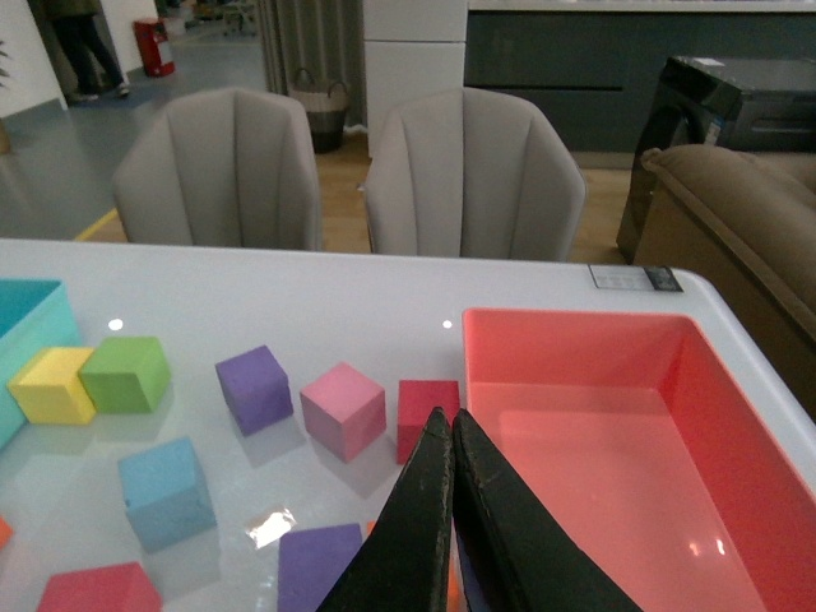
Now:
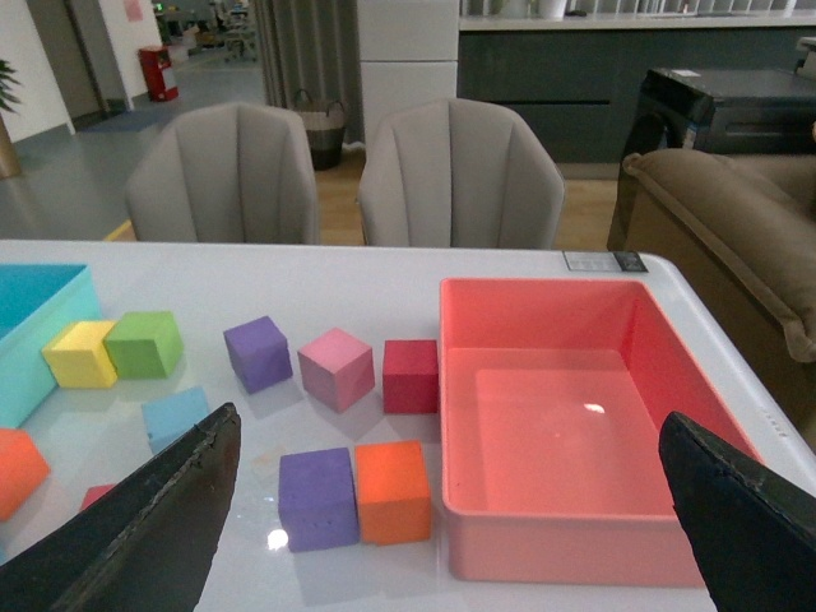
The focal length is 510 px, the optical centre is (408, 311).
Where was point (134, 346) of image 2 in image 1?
[113, 379]
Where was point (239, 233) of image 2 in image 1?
[235, 230]
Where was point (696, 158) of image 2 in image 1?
[723, 157]
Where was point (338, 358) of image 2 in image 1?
[346, 403]
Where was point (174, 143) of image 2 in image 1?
[165, 131]
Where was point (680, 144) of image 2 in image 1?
[702, 139]
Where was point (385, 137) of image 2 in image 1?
[395, 130]
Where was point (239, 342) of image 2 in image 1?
[232, 378]
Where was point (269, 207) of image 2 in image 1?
[268, 203]
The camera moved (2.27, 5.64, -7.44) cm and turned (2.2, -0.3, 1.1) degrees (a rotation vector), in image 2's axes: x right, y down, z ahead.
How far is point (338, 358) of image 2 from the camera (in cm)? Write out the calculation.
Match in image 1: (346, 403)
Lens distortion: small
Corrected for the turn = (346, 403) rotated by (-2.2, 0.3, -1.1) degrees = (350, 424)
Disparity in y = 424 - 358 = 66 px
Pixels from centre = 424 - 311 = 113 px
Depth = (focal length × move down - pixels from centre × move ahead) / disparity = (510 × 5.64 - 113 × (-7.44)) / 66 = (2876.4 - (-840.72)) / 66 = 3717.12 / 66 = 56.3 cm
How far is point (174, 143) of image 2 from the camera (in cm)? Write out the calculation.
Match in image 1: (165, 131)
Lens distortion: small
Corrected for the turn = (165, 131) rotated by (-2.2, 0.3, -1.1) degrees = (168, 158)
Disparity in y = 158 - 143 = 15 px
Pixels from centre = 158 - 311 = -153 px
Depth = (focal length × move down - pixels from centre × move ahead) / disparity = (510 × 5.64 - (-153) × (-7.44)) / 15 = (2876.4 - 1138.32) / 15 = 1738.08 / 15 = 115.9 cm
